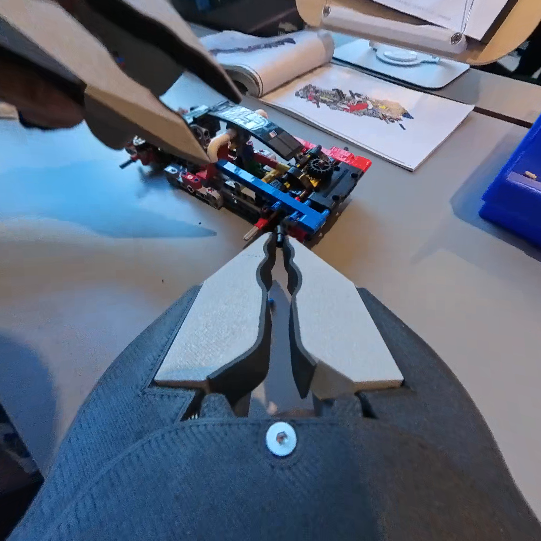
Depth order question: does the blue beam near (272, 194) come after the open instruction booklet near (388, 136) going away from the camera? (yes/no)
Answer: No
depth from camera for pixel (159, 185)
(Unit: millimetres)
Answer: 268 millimetres
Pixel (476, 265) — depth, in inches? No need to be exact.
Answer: 8 inches
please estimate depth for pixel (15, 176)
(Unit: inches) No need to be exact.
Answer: 11 inches
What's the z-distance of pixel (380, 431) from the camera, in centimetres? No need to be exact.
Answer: 5 centimetres
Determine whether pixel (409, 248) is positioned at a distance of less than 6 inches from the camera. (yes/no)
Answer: No
